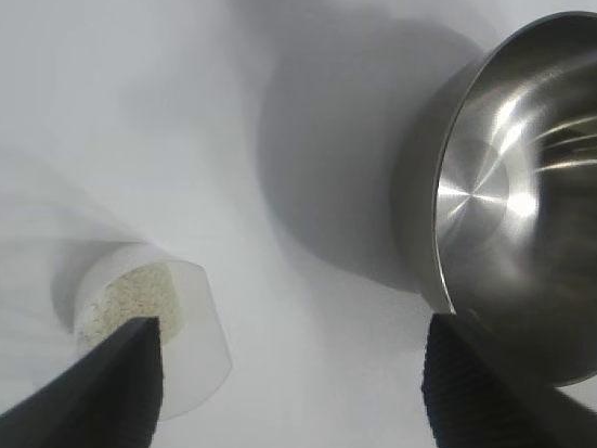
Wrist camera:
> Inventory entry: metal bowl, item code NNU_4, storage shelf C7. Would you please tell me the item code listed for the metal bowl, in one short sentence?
The item code listed for the metal bowl is NNU_4.
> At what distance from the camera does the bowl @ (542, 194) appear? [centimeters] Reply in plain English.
Judging by eye, the bowl @ (542, 194) is 39.4cm from the camera.
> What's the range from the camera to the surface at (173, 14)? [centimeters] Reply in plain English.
The camera sees the surface at (173, 14) at a depth of 31.3cm.
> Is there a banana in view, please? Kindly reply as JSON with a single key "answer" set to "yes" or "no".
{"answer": "no"}
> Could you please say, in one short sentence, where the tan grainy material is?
The tan grainy material is inside the translucent white container.
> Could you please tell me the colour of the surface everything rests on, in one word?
White
